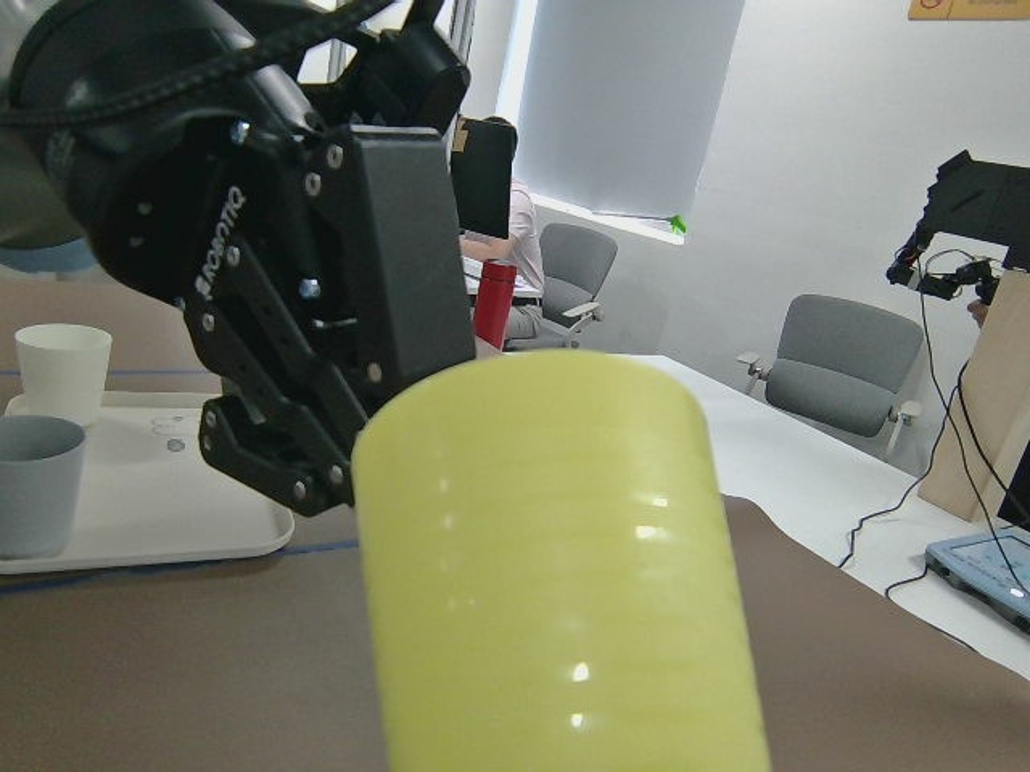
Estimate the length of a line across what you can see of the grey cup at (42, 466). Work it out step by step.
Real size ≈ 9.8 cm
Endpoints: (42, 415), (42, 555)
Size in pixels = 555 - 415 = 140 px
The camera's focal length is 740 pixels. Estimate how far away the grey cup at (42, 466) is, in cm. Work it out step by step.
Distance = focal length · real size / size in pixels = 740 · 9.8 / 140 = 51.8 cm
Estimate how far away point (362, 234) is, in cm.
18.6
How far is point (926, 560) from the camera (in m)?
1.013
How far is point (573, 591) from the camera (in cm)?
12.0
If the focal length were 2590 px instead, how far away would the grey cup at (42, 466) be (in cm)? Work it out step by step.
Distance = focal length · real size / size in pixels = 2590 · 9.8 / 140 = 181.3 cm
